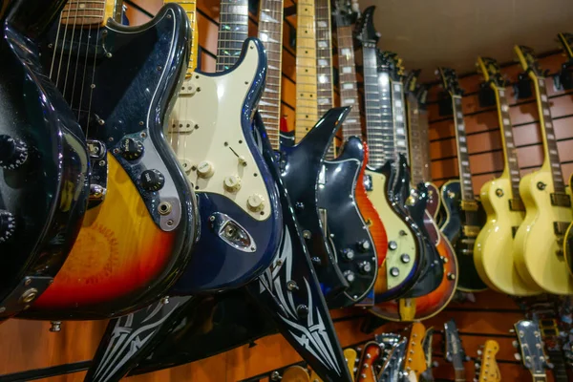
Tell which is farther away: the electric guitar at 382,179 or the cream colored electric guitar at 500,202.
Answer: The cream colored electric guitar is further away.
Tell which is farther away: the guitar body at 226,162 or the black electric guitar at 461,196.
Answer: The black electric guitar is further away.
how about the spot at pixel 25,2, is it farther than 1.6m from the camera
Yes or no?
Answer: No.
